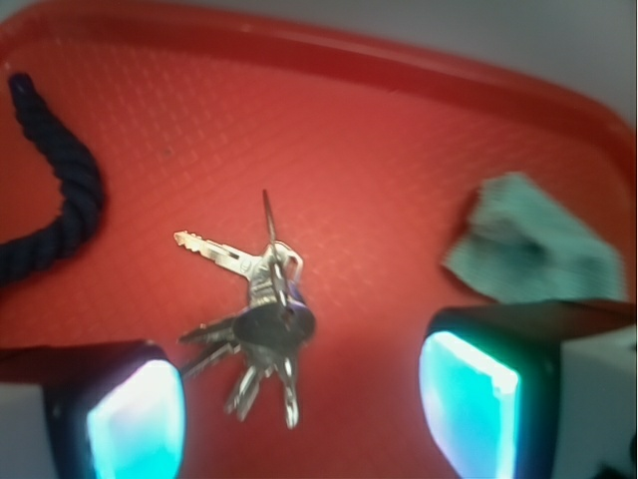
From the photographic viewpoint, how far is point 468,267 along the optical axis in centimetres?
13.4

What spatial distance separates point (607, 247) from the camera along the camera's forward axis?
0.357 feet

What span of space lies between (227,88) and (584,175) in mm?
188

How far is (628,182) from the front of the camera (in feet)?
0.523

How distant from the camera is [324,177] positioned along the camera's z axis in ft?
0.498

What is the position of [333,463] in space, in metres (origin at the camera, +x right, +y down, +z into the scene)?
(0.012, 0.087, 0.126)

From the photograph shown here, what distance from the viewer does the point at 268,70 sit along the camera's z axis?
0.163 meters

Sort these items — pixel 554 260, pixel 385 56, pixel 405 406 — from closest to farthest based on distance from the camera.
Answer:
pixel 554 260 → pixel 405 406 → pixel 385 56

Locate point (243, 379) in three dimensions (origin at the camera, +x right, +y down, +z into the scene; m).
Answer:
(-0.024, 0.054, 0.130)

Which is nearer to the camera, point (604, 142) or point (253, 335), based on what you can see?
point (253, 335)

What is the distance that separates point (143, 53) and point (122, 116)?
0.038 meters

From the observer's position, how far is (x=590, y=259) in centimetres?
10.9

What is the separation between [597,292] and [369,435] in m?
0.106

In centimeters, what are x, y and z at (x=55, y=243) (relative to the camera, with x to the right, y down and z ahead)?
(-9.9, 0.0, 12.5)

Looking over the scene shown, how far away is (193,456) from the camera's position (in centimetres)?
12.5

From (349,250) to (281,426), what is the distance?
0.077 metres

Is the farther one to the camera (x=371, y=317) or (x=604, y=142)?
(x=604, y=142)

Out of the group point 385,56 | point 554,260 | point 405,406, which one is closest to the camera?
point 554,260

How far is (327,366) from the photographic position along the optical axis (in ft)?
0.440

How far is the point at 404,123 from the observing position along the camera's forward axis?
0.524ft

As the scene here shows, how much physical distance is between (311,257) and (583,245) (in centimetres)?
10.0

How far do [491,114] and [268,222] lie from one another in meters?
0.127

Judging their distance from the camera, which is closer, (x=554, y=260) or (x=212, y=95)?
(x=554, y=260)
